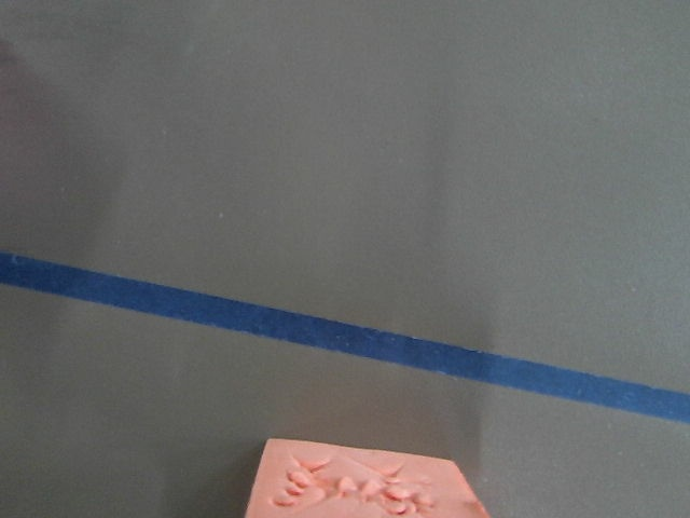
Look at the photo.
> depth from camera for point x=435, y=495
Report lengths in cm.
about 13.7 centimeters
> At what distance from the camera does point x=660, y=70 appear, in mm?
about 165 millimeters
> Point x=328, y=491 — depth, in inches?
about 5.2 inches
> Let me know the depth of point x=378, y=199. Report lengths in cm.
about 16.2 centimeters
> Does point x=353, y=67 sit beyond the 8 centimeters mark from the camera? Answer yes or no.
yes
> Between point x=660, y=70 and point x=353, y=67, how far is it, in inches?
about 4.0 inches
